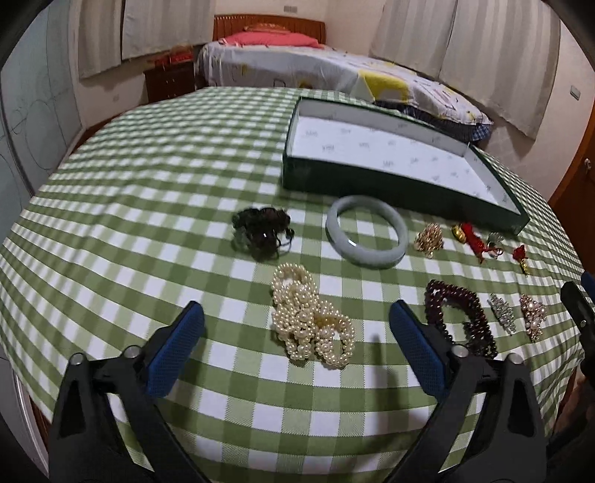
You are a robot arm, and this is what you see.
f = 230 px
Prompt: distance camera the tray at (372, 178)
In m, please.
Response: 0.181 m.

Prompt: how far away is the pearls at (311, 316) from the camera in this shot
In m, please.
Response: 0.118 m.

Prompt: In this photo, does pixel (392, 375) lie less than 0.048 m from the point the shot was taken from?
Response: No.

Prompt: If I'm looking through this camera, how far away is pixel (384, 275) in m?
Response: 0.153 m.

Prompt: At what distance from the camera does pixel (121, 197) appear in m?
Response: 0.177 m.

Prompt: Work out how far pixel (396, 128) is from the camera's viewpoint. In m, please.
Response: 0.327 m.

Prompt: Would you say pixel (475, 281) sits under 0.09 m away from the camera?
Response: No.

